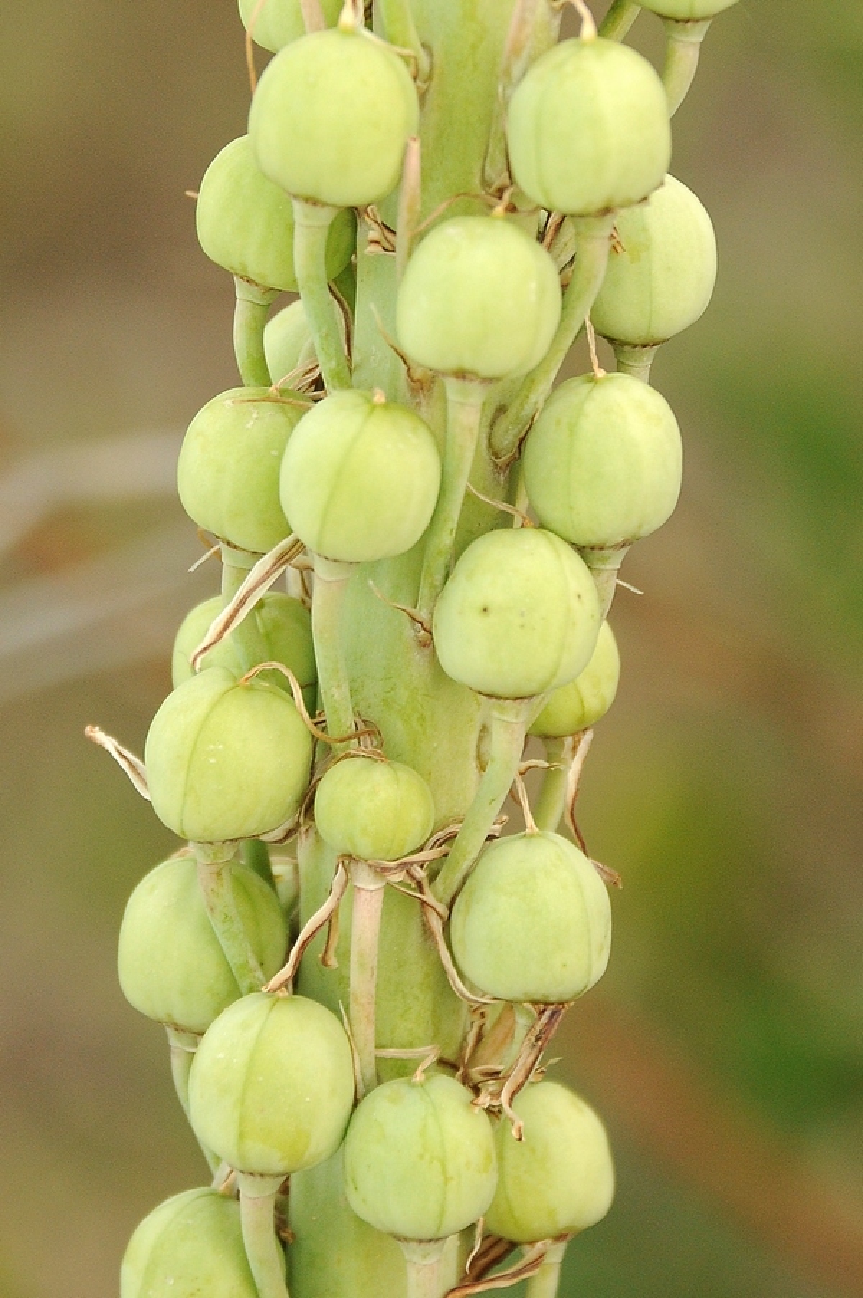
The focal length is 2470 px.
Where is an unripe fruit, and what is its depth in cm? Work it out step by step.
Pixel: (272, 1084)
Edges: (253, 1173), (291, 996)
Size in the image = sqrt((291 - 253)^2 + (1173 - 996)^2) = 181 px
Real size ≈ 1.0 cm
Distance = focal length * real size / size in the image = 2470 * 1.0 / 181 = 13.6 cm
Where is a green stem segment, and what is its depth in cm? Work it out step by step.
Pixel: (564, 337)
Edges: (501, 460), (610, 213)
Size in the image = sqrt((610 - 501)^2 + (460 - 213)^2) = 270 px
Real size ≈ 1.5 cm
Distance = focal length * real size / size in the image = 2470 * 1.5 / 270 = 13.7 cm
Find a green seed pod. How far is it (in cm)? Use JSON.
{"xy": [334, 118], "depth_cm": 13.1}
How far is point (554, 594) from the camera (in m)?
0.14
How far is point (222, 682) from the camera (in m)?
0.15
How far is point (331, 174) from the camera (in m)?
0.13
